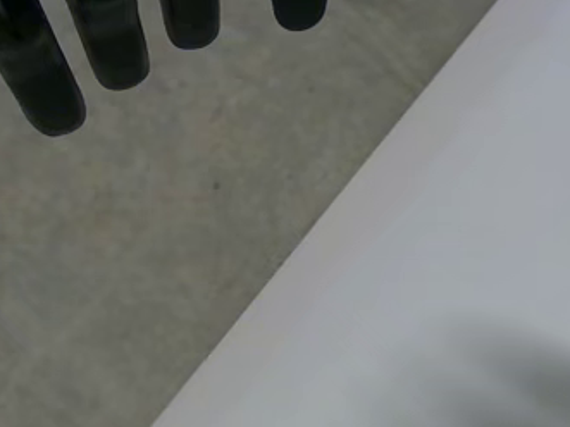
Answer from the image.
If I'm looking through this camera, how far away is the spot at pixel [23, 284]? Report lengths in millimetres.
approximately 631 mm

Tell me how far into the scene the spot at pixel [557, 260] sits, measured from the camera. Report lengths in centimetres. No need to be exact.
approximately 30 cm

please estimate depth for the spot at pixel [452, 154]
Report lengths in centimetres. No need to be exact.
approximately 50 cm

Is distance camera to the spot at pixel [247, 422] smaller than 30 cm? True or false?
false

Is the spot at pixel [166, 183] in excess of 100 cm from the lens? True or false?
false

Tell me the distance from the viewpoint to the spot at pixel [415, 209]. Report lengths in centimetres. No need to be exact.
approximately 48 cm

